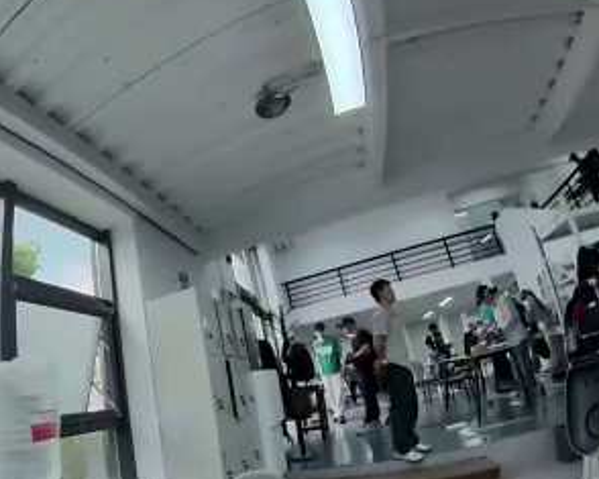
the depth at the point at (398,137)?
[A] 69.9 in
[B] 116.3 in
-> [B]
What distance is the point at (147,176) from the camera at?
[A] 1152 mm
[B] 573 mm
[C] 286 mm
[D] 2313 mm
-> [D]
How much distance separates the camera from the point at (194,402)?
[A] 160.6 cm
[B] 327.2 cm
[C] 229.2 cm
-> [A]
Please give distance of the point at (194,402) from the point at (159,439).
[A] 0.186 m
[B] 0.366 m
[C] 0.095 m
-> [B]
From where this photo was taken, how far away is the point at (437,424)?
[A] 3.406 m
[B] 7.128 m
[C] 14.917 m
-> [A]
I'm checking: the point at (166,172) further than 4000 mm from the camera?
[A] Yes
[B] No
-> [B]
